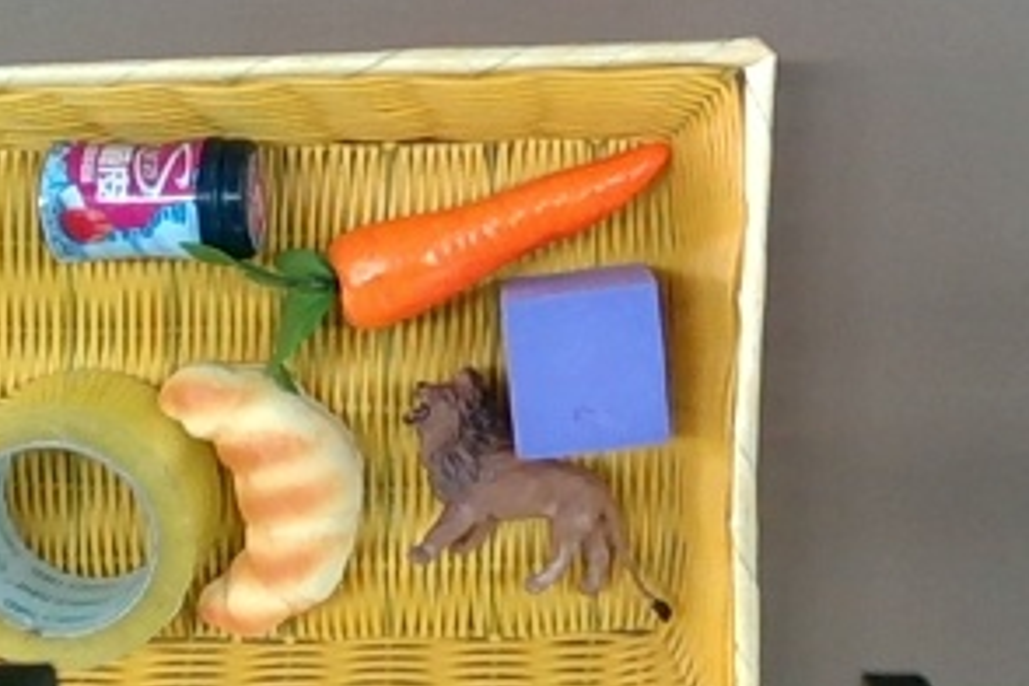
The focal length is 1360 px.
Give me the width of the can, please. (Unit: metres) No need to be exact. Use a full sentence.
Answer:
The real-world width of the can is close to 0.04m.
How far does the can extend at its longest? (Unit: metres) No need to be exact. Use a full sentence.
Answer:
The maximum extent of the can is roughly 0.08m.
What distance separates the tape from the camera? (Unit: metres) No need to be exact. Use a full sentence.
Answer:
Looking through the camera, the tape is about 0.55m away.
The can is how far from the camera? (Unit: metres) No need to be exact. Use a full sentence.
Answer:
The can appears at a camera distance of 0.52m.
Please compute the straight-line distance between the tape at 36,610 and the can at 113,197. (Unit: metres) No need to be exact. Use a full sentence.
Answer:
The real-world distance between the tape at 36,610 and the can at 113,197 is approximately 0.18m.
